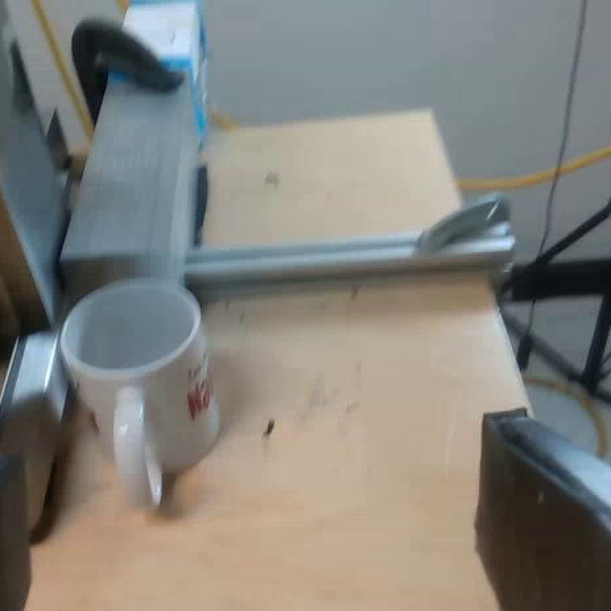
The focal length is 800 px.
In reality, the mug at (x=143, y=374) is 7.3 cm wide.
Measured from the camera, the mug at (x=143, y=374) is 43.4 cm away.
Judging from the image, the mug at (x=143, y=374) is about 12.1 cm long.
